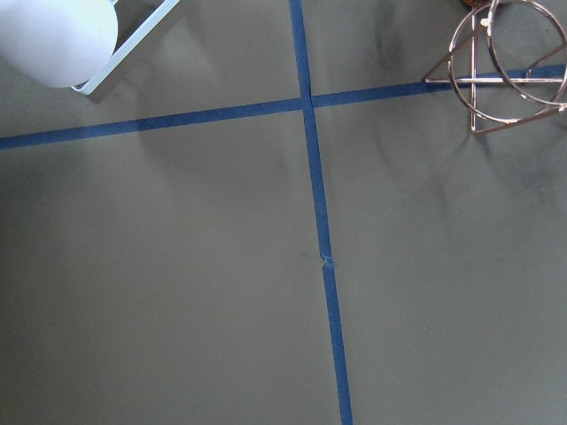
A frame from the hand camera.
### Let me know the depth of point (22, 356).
35.7cm.

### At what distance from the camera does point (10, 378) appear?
35.8cm.

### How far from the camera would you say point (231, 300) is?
35.2cm.

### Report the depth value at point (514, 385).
35.3cm.

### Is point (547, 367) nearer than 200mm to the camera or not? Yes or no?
No.

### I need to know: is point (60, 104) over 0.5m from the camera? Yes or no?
No.

